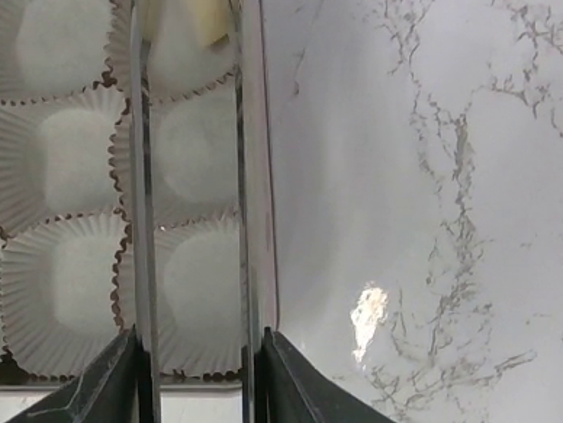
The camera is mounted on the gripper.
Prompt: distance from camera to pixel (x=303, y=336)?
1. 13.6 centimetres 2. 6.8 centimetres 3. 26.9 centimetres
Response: 3.

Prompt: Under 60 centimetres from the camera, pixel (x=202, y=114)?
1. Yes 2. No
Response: 1.

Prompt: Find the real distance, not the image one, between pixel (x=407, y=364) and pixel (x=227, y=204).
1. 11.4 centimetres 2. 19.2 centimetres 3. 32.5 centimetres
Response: 1.

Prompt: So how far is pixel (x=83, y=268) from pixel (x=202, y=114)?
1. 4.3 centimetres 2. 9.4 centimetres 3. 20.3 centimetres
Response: 2.

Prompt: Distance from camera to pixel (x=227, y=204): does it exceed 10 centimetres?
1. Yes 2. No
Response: 1.

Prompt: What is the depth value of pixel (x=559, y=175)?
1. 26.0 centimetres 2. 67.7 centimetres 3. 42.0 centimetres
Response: 1.

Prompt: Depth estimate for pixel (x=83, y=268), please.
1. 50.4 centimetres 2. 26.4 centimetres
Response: 2.

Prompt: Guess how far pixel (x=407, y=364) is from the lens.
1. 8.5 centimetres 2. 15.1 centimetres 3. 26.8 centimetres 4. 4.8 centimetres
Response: 3.

